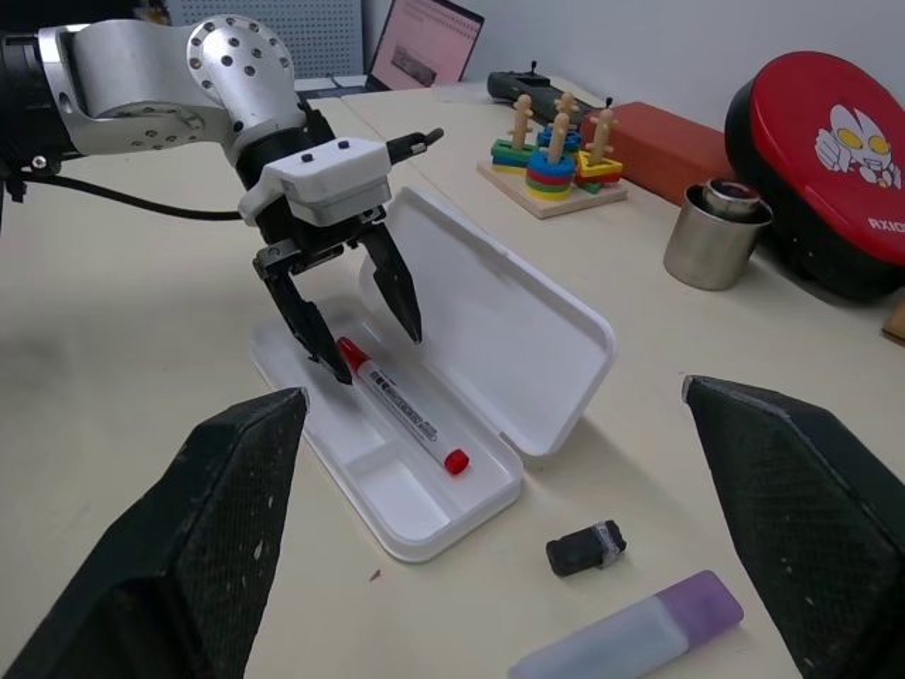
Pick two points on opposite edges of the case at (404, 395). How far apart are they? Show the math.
True span ≈ 16.3 cm
Opposite edges: (328, 469), (537, 270)
Span in the image = √((537 − 328)² + (469 − 270)²) = 289 px
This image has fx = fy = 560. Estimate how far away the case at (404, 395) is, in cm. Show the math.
Depth = focal length × true span ÷ span in the image = 560 × 16.3 ÷ 289 = 31.6 cm
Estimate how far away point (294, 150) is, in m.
0.308
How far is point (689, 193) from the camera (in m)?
0.492
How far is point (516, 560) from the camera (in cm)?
28.5
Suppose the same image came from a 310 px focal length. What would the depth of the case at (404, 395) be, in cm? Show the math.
Depth = focal length × true span ÷ span in the image = 310 × 16.3 ÷ 289 = 17.5 cm
